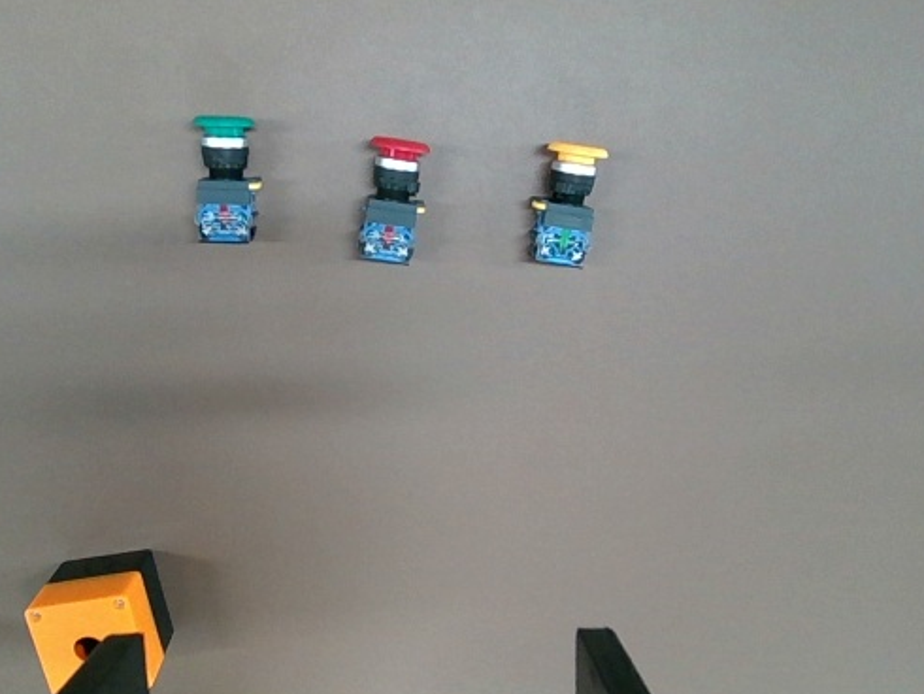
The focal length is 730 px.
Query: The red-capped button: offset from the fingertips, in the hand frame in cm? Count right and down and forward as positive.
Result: [+0.2, -16.7, +30.8]
